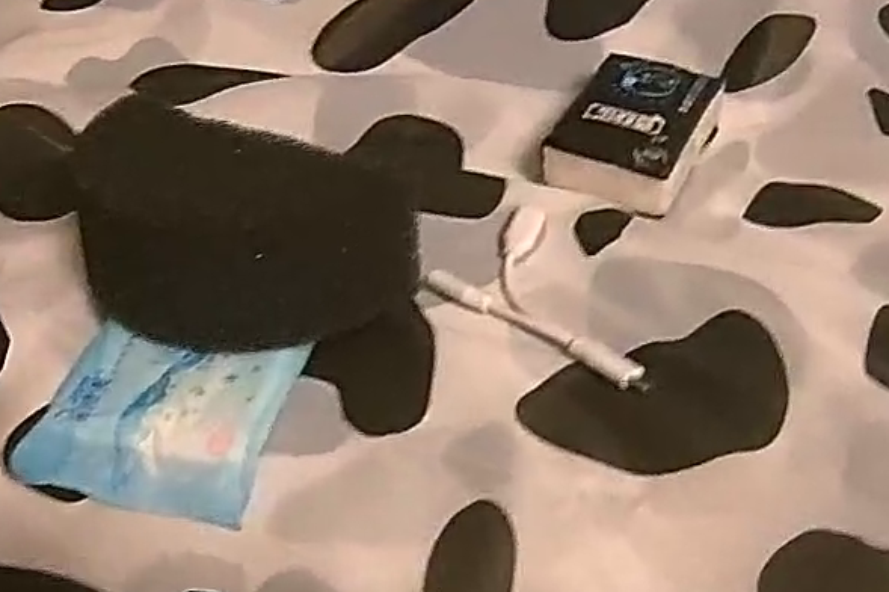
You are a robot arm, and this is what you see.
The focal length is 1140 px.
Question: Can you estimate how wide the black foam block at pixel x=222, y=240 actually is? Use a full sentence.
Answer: To grasp the black foam block at pixel x=222, y=240, the gripper must open about 6.9 centimetres.

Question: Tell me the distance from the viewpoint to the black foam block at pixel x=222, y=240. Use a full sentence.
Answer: In this image, the depth of the black foam block at pixel x=222, y=240 is roughly 31.5 centimetres.

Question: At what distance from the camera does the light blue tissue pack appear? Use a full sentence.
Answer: The distance from the camera to the light blue tissue pack is 30.4 centimetres.

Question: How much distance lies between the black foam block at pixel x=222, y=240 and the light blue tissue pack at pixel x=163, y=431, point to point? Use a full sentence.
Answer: The black foam block at pixel x=222, y=240 and the light blue tissue pack at pixel x=163, y=431 are 5.7 centimetres apart.

